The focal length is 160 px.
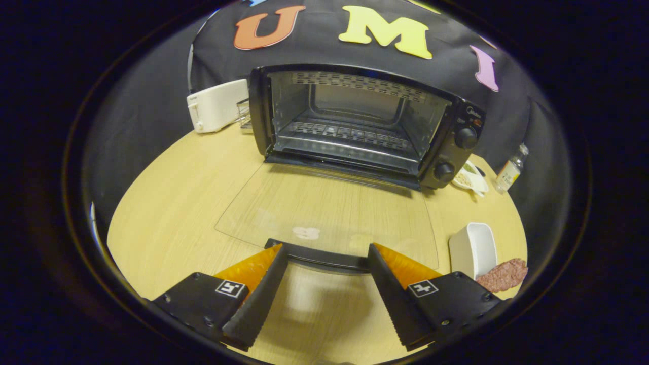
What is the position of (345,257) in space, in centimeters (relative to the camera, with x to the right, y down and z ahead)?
(1.7, 8.6, 15.2)

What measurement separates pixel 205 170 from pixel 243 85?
0.360m

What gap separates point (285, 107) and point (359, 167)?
0.575 ft

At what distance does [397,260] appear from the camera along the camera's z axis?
106 mm

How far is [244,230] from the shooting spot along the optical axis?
0.177 metres

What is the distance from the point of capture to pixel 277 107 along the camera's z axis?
0.719 feet

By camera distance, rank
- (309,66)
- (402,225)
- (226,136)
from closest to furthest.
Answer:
(309,66) < (402,225) < (226,136)

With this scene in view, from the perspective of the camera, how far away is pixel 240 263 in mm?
95

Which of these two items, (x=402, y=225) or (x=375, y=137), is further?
(x=375, y=137)

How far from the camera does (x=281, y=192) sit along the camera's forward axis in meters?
0.237

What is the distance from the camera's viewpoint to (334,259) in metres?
0.150

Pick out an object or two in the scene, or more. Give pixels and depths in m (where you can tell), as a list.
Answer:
- white toaster (217, 105): 0.312 m
- small wire rack (245, 114)
- white dish (474, 249)
- black toaster oven (459, 147): 0.177 m
- clear bottle (510, 170)

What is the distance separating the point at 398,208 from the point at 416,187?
0.055 metres

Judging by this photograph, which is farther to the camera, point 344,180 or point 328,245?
point 344,180

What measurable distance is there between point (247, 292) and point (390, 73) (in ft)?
0.857

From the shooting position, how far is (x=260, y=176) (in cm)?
26.2

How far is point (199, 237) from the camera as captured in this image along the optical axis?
0.154 m

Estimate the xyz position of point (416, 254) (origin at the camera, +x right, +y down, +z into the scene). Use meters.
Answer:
(0.114, 0.104, 0.171)
